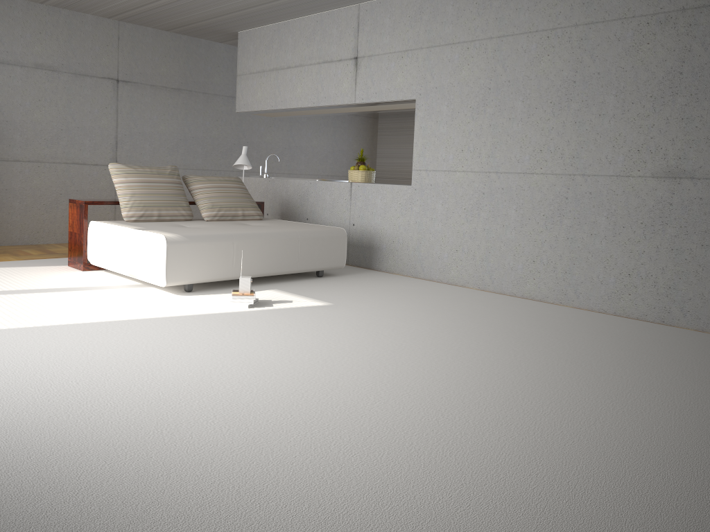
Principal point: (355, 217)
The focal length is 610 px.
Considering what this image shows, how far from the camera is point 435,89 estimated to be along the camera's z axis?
6.53 m

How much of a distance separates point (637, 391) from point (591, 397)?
0.32 metres

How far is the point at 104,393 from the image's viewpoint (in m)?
2.91

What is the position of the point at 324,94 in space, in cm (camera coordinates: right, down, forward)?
(-39, -155, 776)

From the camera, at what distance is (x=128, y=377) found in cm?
313

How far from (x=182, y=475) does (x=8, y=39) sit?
7415 mm

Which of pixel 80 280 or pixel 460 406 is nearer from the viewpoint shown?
pixel 460 406

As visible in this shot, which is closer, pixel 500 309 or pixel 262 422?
pixel 262 422

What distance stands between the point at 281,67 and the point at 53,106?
3.06m

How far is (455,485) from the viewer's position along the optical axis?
2.17 metres

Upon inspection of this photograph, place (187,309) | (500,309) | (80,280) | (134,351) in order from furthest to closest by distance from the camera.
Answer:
(80,280), (500,309), (187,309), (134,351)

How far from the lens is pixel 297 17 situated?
8079 millimetres

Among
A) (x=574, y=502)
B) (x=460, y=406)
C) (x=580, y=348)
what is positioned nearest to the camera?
(x=574, y=502)

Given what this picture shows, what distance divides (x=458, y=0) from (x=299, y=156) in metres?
5.46

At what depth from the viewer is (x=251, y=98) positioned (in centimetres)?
886

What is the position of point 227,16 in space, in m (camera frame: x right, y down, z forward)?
(-1.69, -2.68, 8.16)

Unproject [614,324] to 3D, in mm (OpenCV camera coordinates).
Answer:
(2062, 855, 4868)

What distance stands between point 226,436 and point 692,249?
396 cm

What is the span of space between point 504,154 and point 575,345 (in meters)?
2.32

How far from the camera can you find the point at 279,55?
27.5 feet

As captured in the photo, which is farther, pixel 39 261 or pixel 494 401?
pixel 39 261

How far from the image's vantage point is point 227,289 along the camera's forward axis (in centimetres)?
562

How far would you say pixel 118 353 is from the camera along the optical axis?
3.53 meters
